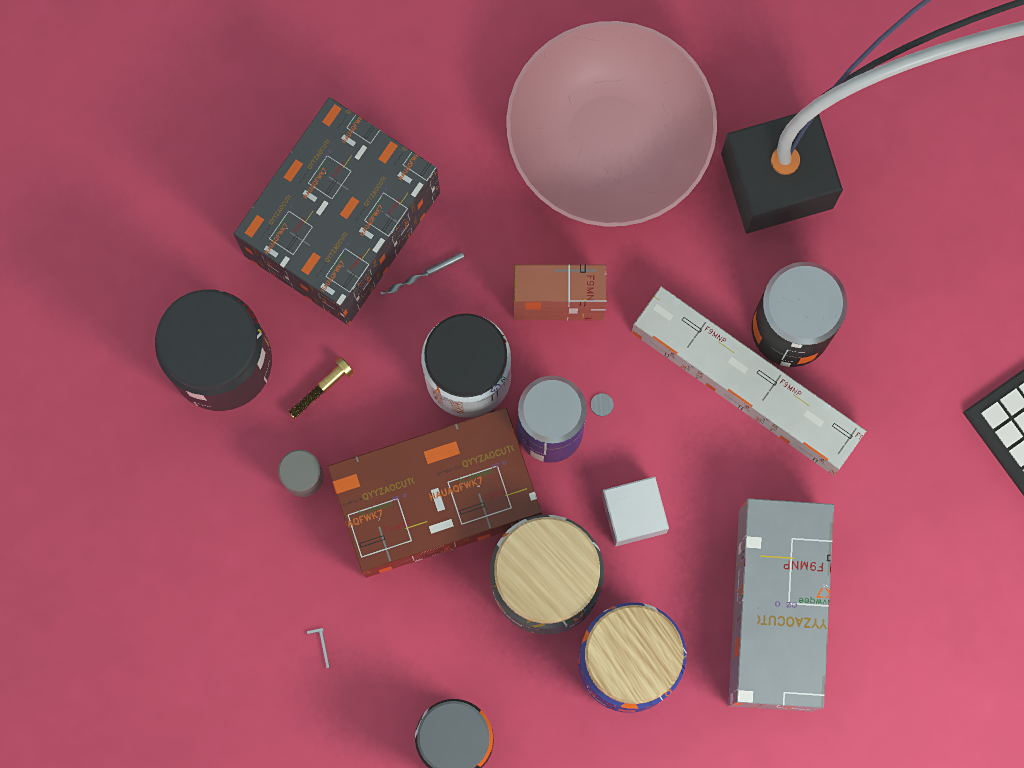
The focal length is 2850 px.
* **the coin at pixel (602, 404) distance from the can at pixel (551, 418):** 0.14 m
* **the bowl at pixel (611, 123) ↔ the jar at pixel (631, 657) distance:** 0.46 m
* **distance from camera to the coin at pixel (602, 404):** 2.33 m
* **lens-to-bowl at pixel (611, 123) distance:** 2.37 m
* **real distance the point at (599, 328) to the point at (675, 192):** 0.13 m
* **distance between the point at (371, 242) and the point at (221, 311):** 0.13 m
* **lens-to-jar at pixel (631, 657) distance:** 2.18 m
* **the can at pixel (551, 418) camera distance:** 2.20 m
